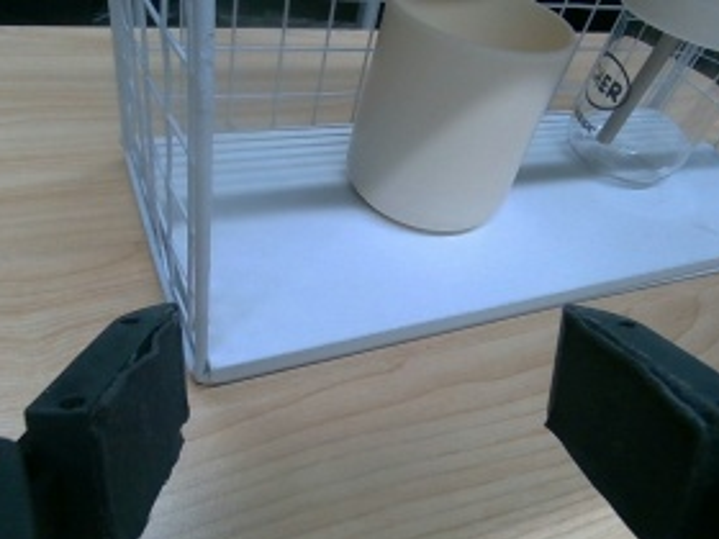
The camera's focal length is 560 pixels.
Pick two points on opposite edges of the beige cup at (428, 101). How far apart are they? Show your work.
Real size ≈ 7.7 cm
Endpoints: (365, 83), (533, 131)
Size in pixels = sqrt((533 - 365)^2 + (131 - 83)^2) = 175 px
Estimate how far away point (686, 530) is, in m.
0.07
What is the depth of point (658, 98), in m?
0.29
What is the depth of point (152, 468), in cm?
8.5
